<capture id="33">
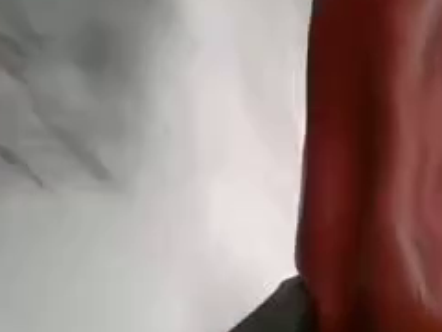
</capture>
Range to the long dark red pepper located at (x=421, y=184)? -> 3.3 inches
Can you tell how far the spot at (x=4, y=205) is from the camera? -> 11.1 inches
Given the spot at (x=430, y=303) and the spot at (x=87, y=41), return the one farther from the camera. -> the spot at (x=87, y=41)
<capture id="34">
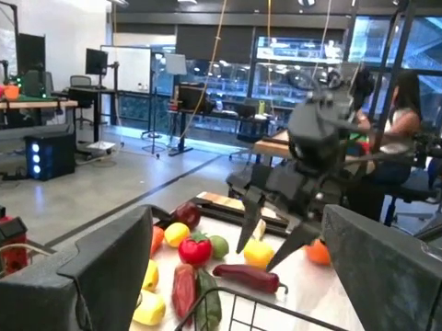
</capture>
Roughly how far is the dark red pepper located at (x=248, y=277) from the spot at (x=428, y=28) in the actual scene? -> 177.6 inches
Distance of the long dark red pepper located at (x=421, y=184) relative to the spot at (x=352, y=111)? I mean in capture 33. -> 0.6 inches
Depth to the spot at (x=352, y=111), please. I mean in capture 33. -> 3.6 inches
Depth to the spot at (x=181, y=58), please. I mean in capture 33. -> 12.6 inches
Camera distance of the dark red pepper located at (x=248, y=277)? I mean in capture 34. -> 21.6 inches
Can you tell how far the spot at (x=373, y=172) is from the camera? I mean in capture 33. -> 3.4 inches
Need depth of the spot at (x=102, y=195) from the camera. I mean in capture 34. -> 111.3 inches
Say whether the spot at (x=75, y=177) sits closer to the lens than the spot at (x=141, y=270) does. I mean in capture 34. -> no
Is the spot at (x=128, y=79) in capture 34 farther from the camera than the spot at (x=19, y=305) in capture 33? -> yes
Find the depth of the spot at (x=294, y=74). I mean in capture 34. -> 171.2 inches
